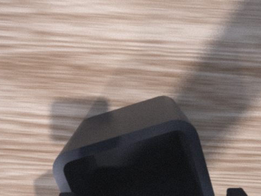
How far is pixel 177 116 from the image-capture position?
15.4cm

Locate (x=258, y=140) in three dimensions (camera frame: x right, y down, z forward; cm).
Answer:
(12.8, 4.2, 22.7)

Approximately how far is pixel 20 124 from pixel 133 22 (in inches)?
5.79

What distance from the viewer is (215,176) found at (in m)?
0.237

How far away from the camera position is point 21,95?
0.727ft

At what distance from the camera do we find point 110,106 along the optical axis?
0.730 feet

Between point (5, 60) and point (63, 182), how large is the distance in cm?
13.0

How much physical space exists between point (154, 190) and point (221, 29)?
153mm

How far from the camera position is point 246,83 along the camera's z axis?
21.5 centimetres

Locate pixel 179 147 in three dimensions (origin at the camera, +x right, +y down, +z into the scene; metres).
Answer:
(0.049, 0.049, 0.227)

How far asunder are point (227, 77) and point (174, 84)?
0.050m

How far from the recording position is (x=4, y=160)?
9.32 inches

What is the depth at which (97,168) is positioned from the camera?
230mm

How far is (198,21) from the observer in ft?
0.670

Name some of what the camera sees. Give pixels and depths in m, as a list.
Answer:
- bin (136, 160): 0.231 m
